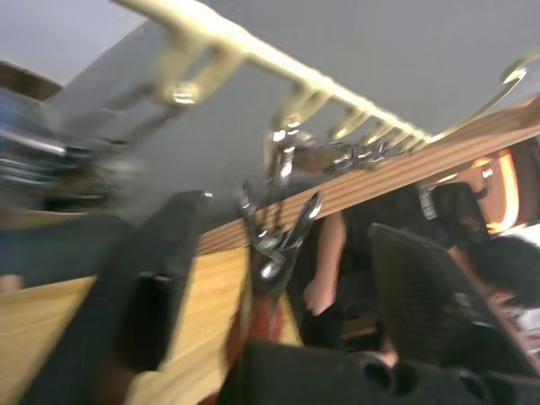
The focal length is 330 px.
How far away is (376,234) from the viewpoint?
0.11 metres

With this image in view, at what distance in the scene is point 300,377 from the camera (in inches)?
1.69

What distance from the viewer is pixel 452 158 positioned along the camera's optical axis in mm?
438

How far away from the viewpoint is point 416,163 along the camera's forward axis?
46.1cm

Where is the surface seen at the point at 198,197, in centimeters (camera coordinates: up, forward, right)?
(0.2, 9.6, -2.1)

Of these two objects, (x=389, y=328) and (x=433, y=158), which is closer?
(x=389, y=328)

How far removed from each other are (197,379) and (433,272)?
0.998 feet

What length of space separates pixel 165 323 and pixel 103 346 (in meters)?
0.02

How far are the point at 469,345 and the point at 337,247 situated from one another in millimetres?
867

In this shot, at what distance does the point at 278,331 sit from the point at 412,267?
0.153 feet

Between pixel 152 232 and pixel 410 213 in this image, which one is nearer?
pixel 152 232

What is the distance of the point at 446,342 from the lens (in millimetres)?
65

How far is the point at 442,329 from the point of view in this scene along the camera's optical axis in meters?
0.07

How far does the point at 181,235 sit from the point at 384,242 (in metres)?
0.06

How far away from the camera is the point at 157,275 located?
0.06m

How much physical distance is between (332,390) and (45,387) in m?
0.04

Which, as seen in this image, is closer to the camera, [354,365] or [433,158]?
[354,365]

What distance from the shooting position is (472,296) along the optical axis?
2.63 inches

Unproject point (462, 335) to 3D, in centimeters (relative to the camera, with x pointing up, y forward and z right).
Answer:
(-2.5, 6.3, 3.6)

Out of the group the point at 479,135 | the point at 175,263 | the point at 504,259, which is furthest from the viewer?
the point at 504,259

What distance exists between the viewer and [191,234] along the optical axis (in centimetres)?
8.0

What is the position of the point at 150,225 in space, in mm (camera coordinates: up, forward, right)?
(-6, 79, -29)

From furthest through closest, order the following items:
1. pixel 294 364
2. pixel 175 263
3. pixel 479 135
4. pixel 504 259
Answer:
1. pixel 504 259
2. pixel 479 135
3. pixel 175 263
4. pixel 294 364
